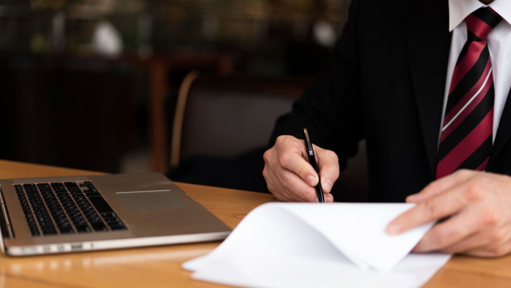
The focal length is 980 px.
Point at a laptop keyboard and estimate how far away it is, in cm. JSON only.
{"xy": [66, 208], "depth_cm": 141.8}
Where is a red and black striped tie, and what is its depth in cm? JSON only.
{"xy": [470, 101], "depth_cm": 178.3}
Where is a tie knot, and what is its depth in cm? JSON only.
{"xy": [482, 23], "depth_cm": 176.6}
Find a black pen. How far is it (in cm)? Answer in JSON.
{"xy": [314, 165], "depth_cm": 156.1}
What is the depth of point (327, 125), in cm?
206.5
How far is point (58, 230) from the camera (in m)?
1.333
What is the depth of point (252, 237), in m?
1.344
